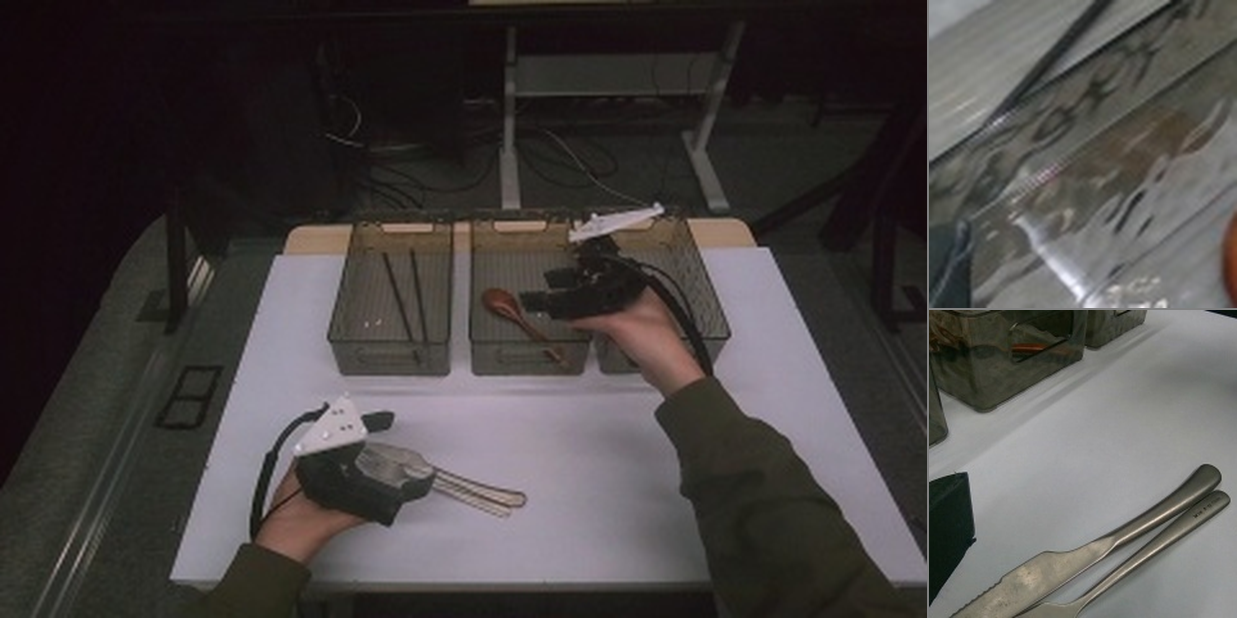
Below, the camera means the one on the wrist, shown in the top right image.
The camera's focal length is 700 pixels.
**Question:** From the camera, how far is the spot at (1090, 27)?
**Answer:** approximately 14.3 inches

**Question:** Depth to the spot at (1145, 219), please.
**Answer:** approximately 10.1 inches

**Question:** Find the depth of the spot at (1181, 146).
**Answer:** approximately 9.7 inches

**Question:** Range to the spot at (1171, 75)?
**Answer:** approximately 10.4 inches

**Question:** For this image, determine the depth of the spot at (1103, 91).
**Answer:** approximately 9.6 inches

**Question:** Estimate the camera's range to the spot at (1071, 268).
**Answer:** approximately 9.5 inches

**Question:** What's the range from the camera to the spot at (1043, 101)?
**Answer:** approximately 8.9 inches

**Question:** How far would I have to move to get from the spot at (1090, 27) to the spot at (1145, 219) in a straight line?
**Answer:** approximately 5.5 inches

